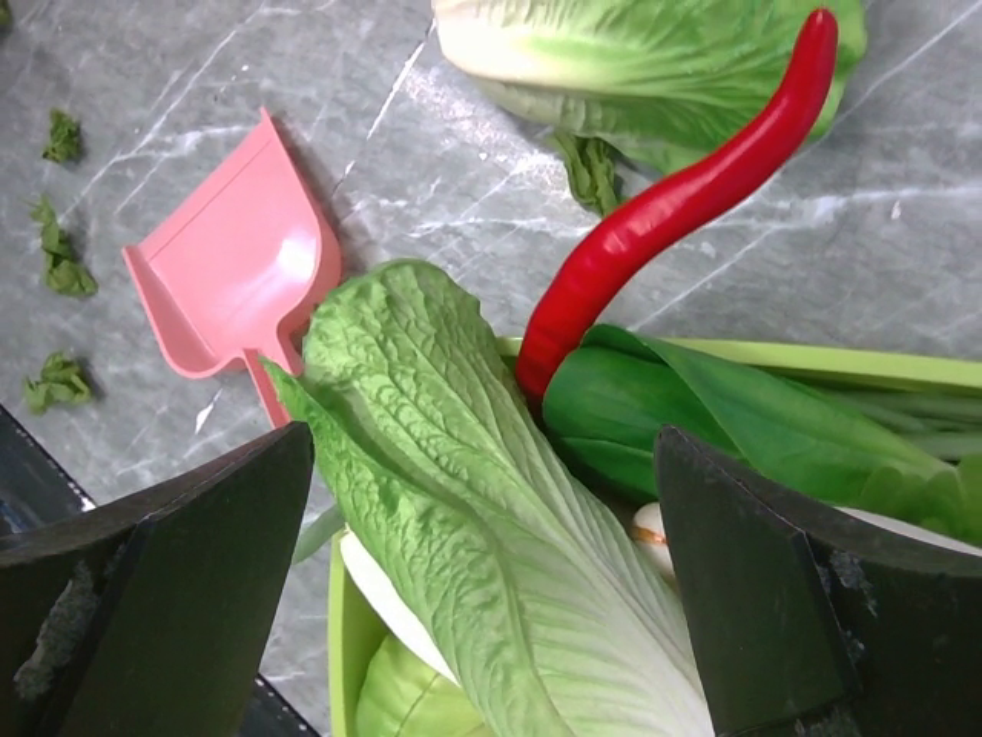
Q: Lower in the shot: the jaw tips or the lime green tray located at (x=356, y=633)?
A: the lime green tray located at (x=356, y=633)
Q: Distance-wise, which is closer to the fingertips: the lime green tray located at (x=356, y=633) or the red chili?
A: red chili
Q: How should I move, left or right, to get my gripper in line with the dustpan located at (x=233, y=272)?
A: left
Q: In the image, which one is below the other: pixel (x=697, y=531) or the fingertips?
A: pixel (x=697, y=531)
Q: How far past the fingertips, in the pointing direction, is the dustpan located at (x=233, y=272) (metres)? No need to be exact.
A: 0.21
